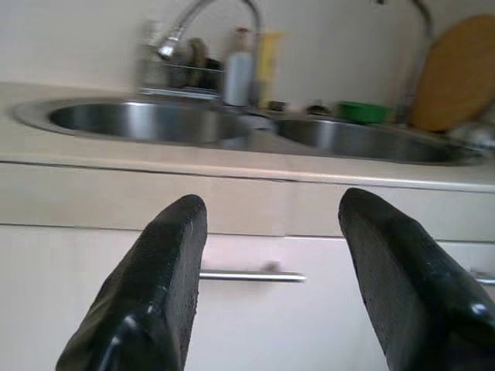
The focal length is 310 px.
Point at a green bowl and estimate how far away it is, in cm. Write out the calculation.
Position in the image: (363, 113)
Edges: (337, 111), (386, 116)
Apparent size = sqrt((386 - 337)**2 + (116 - 111)**2) = 49 px
Physical size ~ 13.1 cm
Distance = focal length * physical size / apparent size = 310 * 13.1 / 49 = 82.9 cm
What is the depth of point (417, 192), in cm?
37.0
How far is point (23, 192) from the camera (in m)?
0.312
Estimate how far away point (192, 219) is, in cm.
8.3
